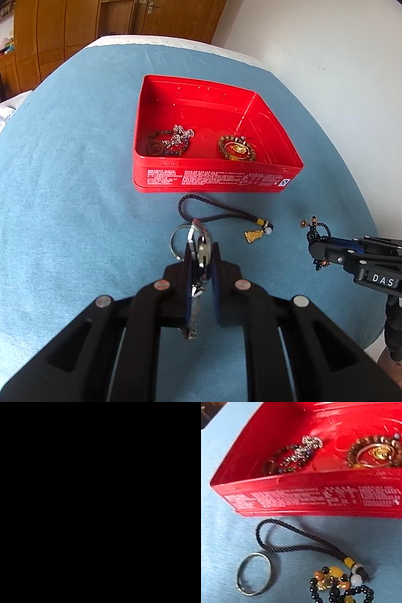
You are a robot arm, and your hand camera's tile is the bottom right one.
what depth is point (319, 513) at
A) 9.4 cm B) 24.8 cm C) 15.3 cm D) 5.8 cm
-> B
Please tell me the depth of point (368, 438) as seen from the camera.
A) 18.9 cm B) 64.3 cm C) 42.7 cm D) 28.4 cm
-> D
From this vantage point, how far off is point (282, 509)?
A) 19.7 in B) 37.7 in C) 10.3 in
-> C
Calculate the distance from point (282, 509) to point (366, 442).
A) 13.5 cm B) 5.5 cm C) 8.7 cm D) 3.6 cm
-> A
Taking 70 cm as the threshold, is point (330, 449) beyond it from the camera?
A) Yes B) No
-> B
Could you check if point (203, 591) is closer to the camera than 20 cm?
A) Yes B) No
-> B
